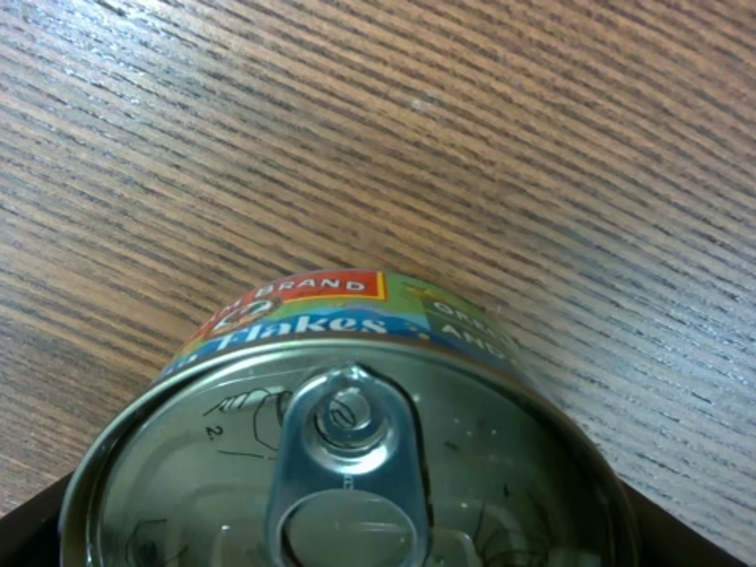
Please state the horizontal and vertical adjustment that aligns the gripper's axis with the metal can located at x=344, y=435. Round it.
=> right by 0 in / up by 1 in
